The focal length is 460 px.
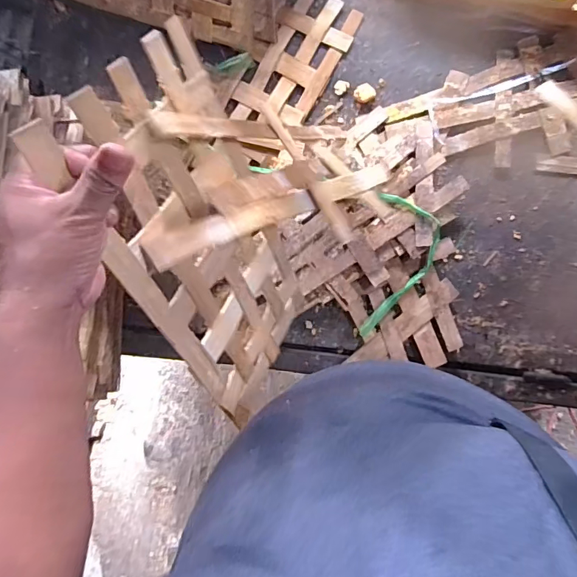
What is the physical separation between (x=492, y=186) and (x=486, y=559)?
67.4 centimetres

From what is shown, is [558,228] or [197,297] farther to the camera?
[558,228]

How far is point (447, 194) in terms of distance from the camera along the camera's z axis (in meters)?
0.730

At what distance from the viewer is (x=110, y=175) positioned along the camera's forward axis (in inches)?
13.41

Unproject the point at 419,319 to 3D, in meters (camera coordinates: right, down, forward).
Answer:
(0.229, 0.049, 0.758)

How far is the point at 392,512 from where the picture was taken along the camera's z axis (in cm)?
26.0

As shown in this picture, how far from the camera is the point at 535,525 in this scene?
22.3 centimetres

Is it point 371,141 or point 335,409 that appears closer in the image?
point 335,409

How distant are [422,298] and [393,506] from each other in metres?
0.538

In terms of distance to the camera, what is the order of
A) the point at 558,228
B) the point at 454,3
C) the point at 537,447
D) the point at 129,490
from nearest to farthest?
the point at 537,447, the point at 558,228, the point at 454,3, the point at 129,490

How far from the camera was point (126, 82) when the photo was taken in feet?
1.424

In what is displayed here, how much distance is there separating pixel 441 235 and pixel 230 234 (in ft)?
1.309

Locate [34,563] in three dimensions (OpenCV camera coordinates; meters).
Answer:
(-0.148, 0.167, 0.344)

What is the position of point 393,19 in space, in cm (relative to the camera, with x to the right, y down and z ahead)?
(20.1, -50.6, 80.5)

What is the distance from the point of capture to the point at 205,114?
1.715 ft

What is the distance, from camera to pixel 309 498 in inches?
12.43

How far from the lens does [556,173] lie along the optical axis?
72.7 centimetres

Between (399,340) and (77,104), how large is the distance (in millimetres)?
561

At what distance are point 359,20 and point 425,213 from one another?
1.294 ft

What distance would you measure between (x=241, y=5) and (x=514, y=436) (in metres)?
0.828

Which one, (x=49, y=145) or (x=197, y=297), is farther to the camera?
(x=197, y=297)

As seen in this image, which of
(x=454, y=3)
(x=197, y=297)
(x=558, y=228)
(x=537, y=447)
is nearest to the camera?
(x=537, y=447)

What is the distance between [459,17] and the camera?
0.770 m
